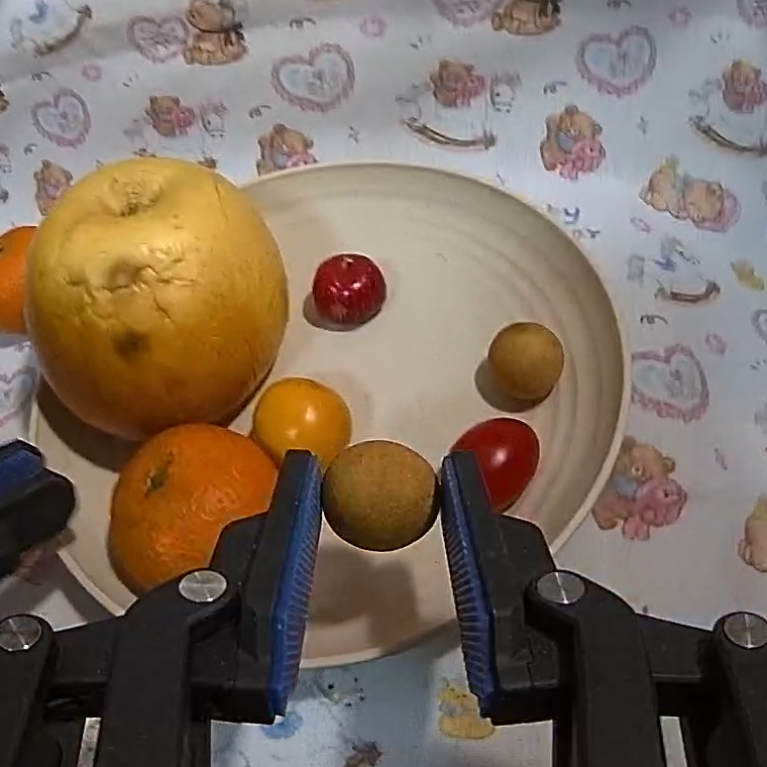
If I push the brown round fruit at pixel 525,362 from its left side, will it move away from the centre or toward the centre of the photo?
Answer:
Away from the centre.
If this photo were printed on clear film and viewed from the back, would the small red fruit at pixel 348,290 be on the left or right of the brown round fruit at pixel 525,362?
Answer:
Right.
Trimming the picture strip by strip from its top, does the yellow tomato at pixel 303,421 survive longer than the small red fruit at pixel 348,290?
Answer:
Yes.
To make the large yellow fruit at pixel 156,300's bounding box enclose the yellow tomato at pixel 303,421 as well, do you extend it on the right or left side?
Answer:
Right.
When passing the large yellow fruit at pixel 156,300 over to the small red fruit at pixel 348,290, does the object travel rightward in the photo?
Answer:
Yes.
